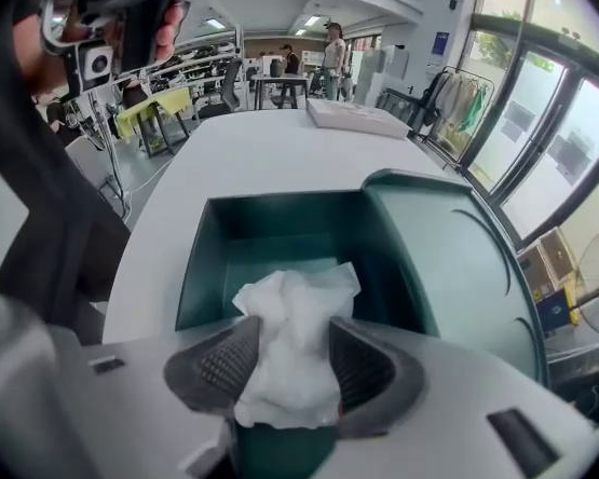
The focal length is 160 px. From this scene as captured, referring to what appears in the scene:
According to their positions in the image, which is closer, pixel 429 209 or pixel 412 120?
pixel 429 209

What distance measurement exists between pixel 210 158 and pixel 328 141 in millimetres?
235

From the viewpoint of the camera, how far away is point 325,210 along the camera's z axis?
0.484ft

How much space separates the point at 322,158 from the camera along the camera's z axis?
26.5 centimetres

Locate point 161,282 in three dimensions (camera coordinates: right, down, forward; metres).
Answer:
(-0.134, 0.043, 0.126)

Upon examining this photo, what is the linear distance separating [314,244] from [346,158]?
7.90 inches

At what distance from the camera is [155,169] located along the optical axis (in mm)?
1398

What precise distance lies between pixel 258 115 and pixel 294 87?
182.5 centimetres

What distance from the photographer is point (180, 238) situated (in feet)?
0.507

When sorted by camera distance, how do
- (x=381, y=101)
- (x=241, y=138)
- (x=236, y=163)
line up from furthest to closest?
(x=381, y=101) → (x=241, y=138) → (x=236, y=163)

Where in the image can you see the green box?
(198, 270)

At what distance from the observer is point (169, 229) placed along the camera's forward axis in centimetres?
16.1

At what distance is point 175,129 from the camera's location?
6.364 feet

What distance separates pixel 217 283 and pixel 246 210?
68mm

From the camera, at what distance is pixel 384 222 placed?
4.47 inches

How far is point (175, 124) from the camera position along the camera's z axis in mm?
2081

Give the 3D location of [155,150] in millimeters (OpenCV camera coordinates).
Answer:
(-1885, -1173, 1531)
